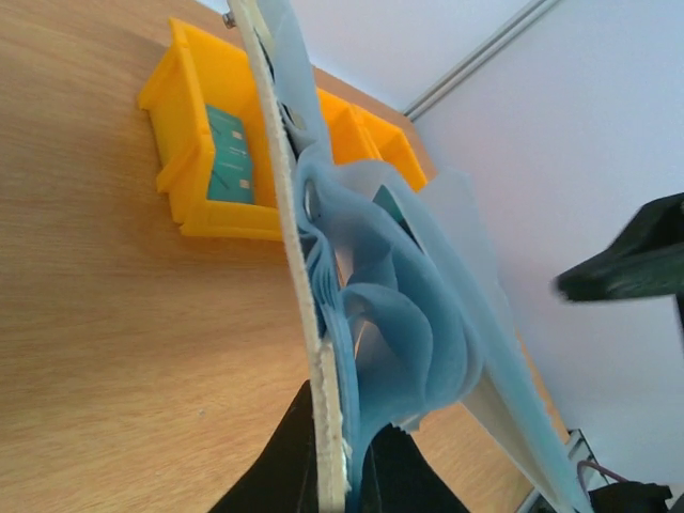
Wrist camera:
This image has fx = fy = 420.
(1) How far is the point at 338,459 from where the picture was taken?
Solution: 5.9 centimetres
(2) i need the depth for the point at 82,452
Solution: 22.2 centimetres
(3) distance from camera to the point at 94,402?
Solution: 23.7 centimetres
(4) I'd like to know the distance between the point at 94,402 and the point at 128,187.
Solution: 16.4 centimetres
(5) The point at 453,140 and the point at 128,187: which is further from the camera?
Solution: the point at 453,140
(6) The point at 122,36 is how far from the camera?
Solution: 40.4 centimetres
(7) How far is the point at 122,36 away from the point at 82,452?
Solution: 37.4 centimetres
